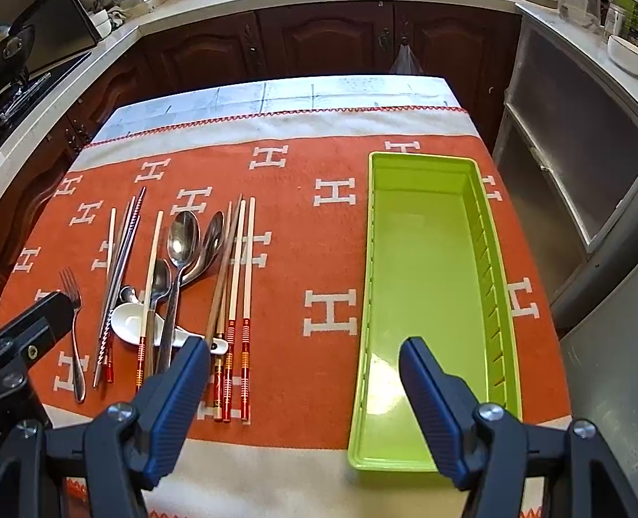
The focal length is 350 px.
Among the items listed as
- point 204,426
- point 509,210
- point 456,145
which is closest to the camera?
point 204,426

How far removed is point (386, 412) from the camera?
0.805 ft

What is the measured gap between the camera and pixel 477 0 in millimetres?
662

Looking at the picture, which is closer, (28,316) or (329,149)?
(28,316)

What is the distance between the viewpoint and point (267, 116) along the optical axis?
1.608ft

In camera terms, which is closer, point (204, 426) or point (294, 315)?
point (204, 426)

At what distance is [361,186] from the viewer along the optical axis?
388mm

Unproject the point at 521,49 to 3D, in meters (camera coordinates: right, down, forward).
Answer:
(0.570, -0.571, 0.712)

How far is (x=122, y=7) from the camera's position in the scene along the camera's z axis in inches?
30.80

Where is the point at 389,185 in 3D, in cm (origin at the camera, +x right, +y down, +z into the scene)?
(7.9, -8.1, 37.4)

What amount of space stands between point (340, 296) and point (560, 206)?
658mm

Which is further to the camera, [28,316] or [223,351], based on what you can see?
[223,351]

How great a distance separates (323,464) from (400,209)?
25.9 cm

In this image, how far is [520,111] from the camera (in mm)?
802

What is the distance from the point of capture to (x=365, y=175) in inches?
15.76

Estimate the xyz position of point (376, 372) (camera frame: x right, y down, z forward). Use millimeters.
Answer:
(46, 91, 265)

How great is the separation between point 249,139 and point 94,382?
14.35 inches

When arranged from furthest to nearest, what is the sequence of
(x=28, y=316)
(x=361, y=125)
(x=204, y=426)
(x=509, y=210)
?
(x=361, y=125)
(x=509, y=210)
(x=204, y=426)
(x=28, y=316)

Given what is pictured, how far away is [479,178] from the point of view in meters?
0.321

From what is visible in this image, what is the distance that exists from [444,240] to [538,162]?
0.587 m

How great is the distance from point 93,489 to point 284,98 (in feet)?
1.890

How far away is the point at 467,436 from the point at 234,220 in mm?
331

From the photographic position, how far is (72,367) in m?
0.277
